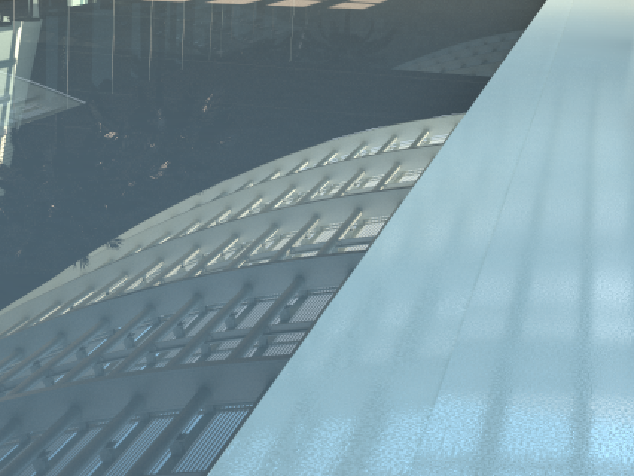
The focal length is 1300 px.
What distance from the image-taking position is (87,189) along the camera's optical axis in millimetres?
7349

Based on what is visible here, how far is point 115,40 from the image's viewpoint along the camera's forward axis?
51.4 feet

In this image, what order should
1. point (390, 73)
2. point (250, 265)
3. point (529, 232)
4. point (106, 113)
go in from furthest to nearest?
point (390, 73) > point (106, 113) > point (529, 232) > point (250, 265)

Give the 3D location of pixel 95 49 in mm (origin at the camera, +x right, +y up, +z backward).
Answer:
(-2465, 2087, -14585)

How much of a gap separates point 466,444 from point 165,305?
1734 mm

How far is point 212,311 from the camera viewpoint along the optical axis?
5221 millimetres

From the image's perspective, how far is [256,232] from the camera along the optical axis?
21.7 ft

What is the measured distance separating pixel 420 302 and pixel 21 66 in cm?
823

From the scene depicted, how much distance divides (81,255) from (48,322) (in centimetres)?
104

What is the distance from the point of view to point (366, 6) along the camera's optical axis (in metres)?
24.0

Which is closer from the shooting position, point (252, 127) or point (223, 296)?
point (223, 296)

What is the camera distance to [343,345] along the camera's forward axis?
4.88 meters

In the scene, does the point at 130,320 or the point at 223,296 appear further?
the point at 223,296

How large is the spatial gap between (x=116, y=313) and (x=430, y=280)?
150 cm

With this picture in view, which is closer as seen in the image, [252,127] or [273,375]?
[273,375]

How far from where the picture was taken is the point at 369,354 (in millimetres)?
4789

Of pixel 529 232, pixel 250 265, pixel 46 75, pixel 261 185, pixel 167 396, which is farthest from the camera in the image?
pixel 46 75

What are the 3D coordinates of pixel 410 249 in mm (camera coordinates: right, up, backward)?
(447, -60, -6433)

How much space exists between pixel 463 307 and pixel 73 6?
53.1 ft

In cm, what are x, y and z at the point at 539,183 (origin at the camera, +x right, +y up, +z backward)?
(134, 31, -814)

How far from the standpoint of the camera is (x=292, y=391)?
4367 millimetres

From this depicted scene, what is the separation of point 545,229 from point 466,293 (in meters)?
1.38

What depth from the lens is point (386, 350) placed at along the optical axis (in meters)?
4.85
